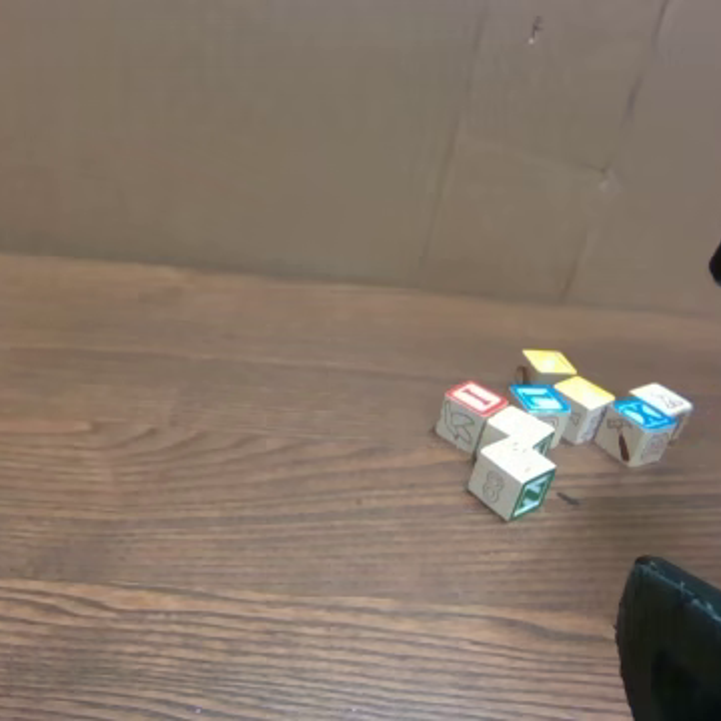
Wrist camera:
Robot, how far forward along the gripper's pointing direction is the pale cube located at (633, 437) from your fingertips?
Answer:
10.9 inches
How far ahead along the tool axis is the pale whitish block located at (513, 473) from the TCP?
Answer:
8.5 inches
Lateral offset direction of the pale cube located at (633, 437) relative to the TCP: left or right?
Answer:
right
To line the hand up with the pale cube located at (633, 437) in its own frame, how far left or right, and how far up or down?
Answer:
right 9.1 inches, down 5.9 inches
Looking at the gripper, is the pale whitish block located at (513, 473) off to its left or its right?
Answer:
right
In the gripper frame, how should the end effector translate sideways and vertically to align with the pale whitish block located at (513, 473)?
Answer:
right 5.2 inches, down 5.3 inches
